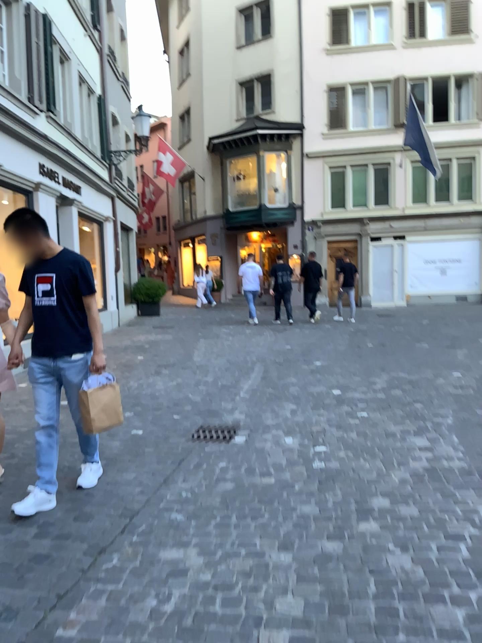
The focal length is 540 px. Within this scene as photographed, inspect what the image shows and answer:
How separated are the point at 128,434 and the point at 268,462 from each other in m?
1.35

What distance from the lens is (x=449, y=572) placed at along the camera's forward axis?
226 centimetres

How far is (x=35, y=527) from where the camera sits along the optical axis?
9.23 ft

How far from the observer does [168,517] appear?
293cm

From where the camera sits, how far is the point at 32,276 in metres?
3.17

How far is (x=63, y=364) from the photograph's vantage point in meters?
3.19

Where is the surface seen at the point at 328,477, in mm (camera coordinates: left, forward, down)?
(-557, 3365, 1019)

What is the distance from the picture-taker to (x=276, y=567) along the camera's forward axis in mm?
2355

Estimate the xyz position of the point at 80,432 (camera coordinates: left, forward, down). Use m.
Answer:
(0.94, 3.16, 0.69)

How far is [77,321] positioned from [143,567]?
1419 mm

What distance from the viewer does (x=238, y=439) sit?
4301mm

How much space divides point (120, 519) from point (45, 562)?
0.50 metres

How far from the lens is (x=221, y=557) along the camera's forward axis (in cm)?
247

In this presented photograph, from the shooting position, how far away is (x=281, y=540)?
2.61m

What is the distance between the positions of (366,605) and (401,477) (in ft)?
4.45

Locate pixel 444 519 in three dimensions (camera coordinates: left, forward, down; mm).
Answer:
(-1037, 2727, 1042)
